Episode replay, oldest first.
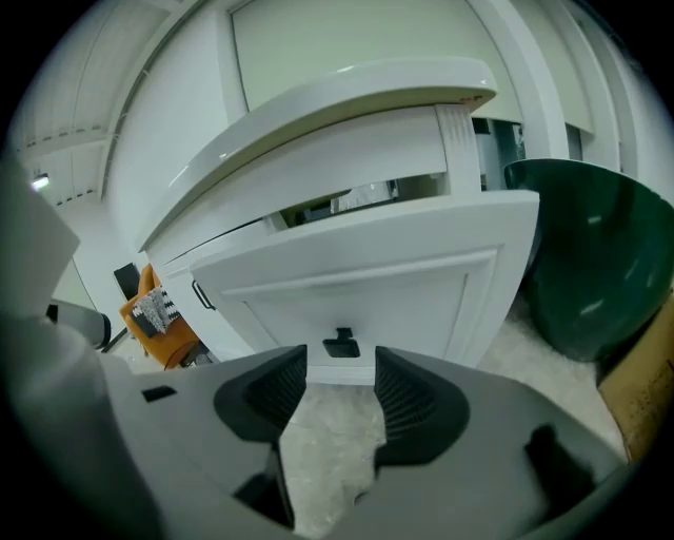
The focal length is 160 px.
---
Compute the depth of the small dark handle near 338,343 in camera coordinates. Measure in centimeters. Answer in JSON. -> {"result_cm": 12.5}
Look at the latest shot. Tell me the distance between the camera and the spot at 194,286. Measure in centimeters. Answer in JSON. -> {"result_cm": 36.1}
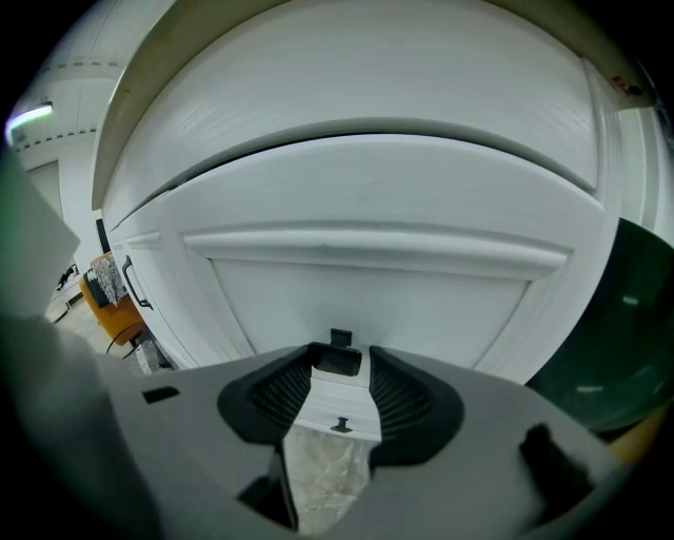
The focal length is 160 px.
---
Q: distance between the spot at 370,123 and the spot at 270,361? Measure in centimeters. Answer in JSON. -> {"result_cm": 12.7}
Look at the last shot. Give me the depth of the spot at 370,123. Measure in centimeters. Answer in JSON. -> {"result_cm": 5.1}
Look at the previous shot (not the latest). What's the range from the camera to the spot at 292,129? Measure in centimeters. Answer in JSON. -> {"result_cm": 15.2}
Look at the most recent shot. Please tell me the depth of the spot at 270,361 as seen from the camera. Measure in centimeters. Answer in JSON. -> {"result_cm": 7.9}
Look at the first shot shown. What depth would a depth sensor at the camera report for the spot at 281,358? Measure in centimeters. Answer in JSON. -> {"result_cm": 7.7}
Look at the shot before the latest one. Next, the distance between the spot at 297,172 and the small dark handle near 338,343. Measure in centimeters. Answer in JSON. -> {"result_cm": 22.3}
